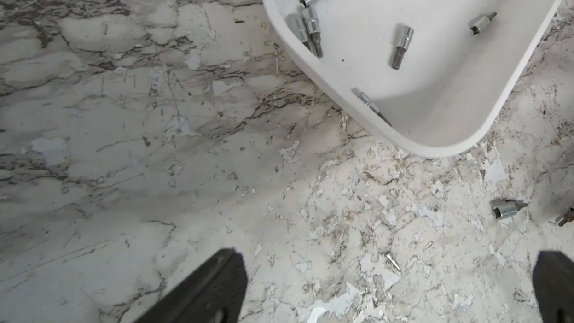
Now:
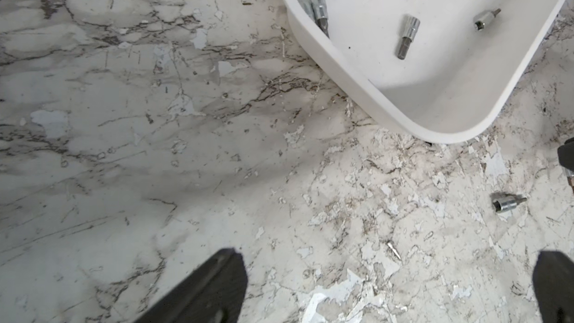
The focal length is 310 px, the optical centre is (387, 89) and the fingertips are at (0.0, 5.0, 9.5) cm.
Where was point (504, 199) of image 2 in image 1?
[504, 206]
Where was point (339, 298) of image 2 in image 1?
[339, 312]
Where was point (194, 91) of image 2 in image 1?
[189, 111]
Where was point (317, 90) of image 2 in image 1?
[312, 104]
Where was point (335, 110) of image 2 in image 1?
[331, 124]
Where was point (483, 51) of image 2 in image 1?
[479, 57]
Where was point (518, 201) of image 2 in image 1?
[519, 206]
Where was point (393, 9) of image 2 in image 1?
[386, 19]
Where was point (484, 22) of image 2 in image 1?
[479, 27]
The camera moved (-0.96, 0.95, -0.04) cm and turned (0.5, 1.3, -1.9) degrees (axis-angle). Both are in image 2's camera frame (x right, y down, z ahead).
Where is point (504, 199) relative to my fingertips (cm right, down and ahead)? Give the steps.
Same point in image 1: (504, 206)
Lens distortion: small, but non-square pixels can throw off triangulation
Depth by eye: about 25.1 cm
Right of the camera: about 9.5 cm
Down from the camera: about 8.4 cm
Offset = (right, down, depth) - fingertips = (9.5, 8.4, 25.1) - (0.0, 5.0, 9.5) = (9.5, 3.4, 15.6) cm
Would the fingertips close on that exact spot? no
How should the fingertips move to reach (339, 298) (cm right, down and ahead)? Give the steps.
Same point in image 1: (339, 312)
Lens distortion: small, but non-square pixels can throw off triangulation
Depth by eye: about 20.0 cm
Right of the camera: about -3.1 cm
Down from the camera: about 12.7 cm
Offset = (right, down, depth) - fingertips = (-3.1, 12.7, 20.0) - (0.0, 5.0, 9.5) = (-3.1, 7.7, 10.5) cm
Would the fingertips close on that exact spot? no
